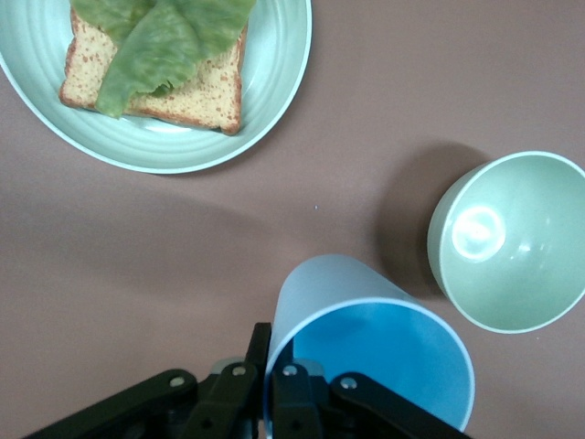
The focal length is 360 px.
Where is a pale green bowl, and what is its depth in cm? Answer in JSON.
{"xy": [506, 241], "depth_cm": 29.8}
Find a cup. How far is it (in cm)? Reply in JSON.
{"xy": [350, 322], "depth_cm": 21.1}
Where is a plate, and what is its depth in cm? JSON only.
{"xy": [35, 27], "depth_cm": 22.4}
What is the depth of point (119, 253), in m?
0.266
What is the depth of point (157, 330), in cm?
28.0
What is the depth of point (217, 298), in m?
0.283
